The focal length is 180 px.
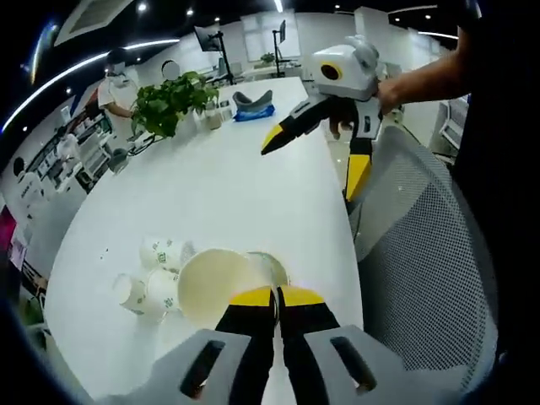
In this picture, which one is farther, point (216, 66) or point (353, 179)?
point (216, 66)

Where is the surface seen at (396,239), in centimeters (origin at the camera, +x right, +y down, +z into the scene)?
(19.6, 5.9, 23.3)

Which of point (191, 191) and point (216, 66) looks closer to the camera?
point (191, 191)

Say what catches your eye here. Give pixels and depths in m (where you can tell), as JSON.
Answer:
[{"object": "white table", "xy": [211, 195], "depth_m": 0.406}, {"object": "potted plant", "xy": [170, 102], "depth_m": 0.510}, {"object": "person", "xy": [110, 79]}, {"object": "white paper cup", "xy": [211, 287]}, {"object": "grey mesh chair", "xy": [413, 253]}]

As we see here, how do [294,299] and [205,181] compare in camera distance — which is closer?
[294,299]

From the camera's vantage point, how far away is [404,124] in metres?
2.082

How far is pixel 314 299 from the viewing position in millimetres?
86

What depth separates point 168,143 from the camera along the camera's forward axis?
71.3 cm

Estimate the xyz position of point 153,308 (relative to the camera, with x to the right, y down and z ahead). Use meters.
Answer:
(-0.192, 0.169, 0.196)

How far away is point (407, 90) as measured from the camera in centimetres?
18.2

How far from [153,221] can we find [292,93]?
3.374 ft

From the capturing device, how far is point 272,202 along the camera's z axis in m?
0.366

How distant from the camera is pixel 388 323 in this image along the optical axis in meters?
0.175

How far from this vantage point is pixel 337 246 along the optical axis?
278 millimetres

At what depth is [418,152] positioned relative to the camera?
0.200 metres

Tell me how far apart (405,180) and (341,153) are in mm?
1807

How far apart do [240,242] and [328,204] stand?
182mm

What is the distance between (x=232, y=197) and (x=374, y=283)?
33.2 centimetres
